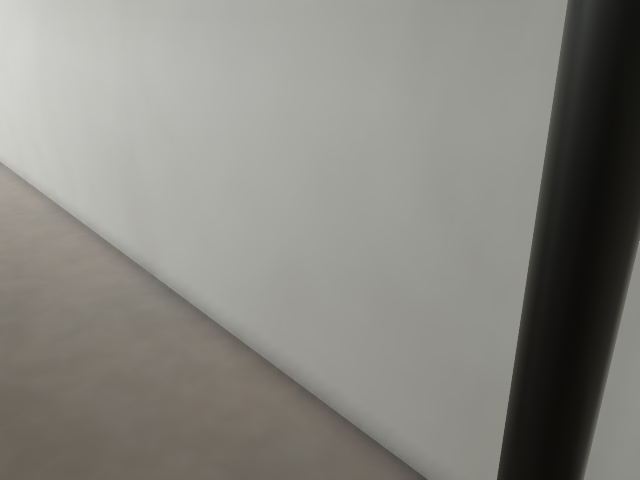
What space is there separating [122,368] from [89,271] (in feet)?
1.154

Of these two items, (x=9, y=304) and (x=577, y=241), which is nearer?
(x=577, y=241)

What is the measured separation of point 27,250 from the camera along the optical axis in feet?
3.786

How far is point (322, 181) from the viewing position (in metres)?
0.574

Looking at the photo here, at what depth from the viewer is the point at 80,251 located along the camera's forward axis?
114.4 centimetres

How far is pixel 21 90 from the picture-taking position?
137.4cm

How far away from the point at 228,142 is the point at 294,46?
0.186 m

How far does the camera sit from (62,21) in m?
1.021

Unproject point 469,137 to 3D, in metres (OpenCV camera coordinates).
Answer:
(0.116, -0.080, 0.424)

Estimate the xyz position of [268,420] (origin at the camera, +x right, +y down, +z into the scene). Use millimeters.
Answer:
(-63, 221, 670)

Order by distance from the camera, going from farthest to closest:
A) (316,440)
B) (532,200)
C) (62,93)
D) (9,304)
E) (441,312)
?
(62,93)
(9,304)
(316,440)
(441,312)
(532,200)

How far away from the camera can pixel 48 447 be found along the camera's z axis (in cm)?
63.6

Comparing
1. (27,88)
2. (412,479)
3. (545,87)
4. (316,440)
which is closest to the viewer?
(545,87)

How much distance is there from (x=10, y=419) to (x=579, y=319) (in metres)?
0.681

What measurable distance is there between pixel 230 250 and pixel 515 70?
1.605 ft

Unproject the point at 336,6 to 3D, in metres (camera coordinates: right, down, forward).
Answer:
(0.015, -0.210, 0.491)

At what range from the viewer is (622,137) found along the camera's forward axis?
23.8 cm

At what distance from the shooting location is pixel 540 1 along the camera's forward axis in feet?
1.164

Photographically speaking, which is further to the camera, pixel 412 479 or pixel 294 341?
pixel 294 341

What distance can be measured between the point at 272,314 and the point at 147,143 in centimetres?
36.8

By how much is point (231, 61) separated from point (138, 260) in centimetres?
55.9

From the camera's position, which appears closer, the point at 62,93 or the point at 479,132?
the point at 479,132

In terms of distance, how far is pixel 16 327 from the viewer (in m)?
0.876
